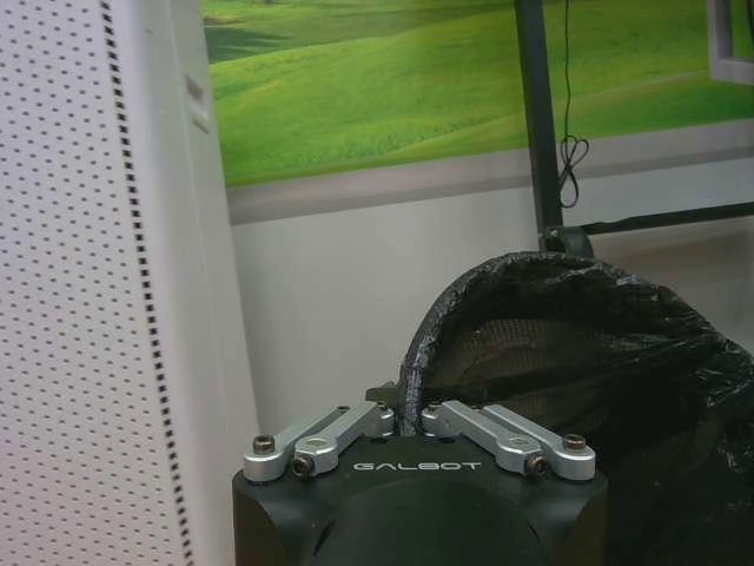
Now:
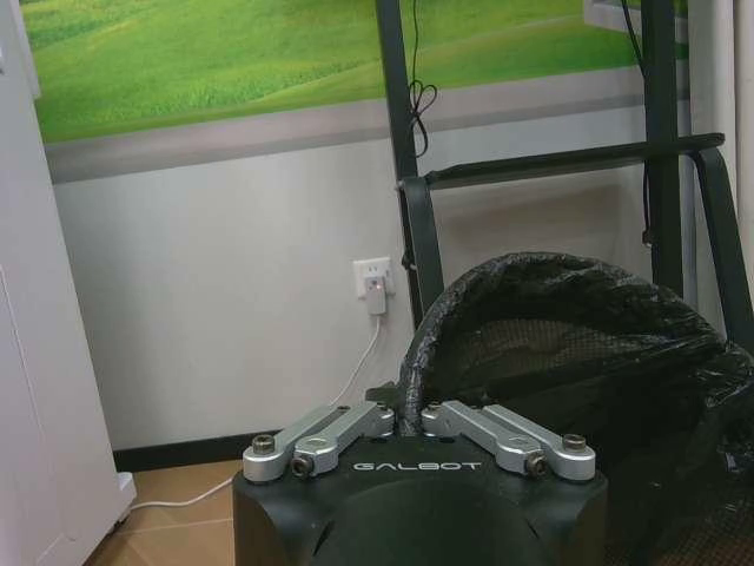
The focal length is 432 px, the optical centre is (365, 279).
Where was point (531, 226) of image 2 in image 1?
[658, 273]
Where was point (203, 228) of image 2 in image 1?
[336, 272]
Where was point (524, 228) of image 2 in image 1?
[651, 274]
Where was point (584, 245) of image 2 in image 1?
[712, 291]
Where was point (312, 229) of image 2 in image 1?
[442, 274]
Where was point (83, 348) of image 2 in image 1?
[249, 390]
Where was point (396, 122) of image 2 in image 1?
[541, 174]
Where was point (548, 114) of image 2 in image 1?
[674, 164]
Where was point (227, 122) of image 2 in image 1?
[365, 172]
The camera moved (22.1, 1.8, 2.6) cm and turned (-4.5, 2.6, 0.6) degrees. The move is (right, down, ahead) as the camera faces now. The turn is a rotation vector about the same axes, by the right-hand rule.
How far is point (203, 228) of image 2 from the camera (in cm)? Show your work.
Same point in image 1: (336, 272)
Lens distortion: small
Without the rotation = (336, 272) rotated by (4.5, -2.6, -0.6) degrees = (316, 238)
Parallax in x = 316 − 203 = 113 px
Pixels from centre = 316 − 365 = -49 px
Depth = (focal length × move right − pixels from centre × move ahead) / parallax = (432 × 22.1 − (-49) × 2.6) / 113 = (9547.2 − (-127.4)) / 113 = 9674.6 / 113 = 85.6 cm
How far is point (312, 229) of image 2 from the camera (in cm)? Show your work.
Same point in image 1: (442, 274)
Lens distortion: small
Without the rotation = (442, 274) rotated by (4.5, -2.6, -0.6) degrees = (422, 239)
Parallax in x = 422 − 312 = 110 px
Pixels from centre = 422 − 365 = 57 px
Depth = (focal length × move right − pixels from centre × move ahead) / parallax = (432 × 22.1 − 57 × 2.6) / 110 = (9547.2 − 148.2) / 110 = 9399 / 110 = 85.4 cm
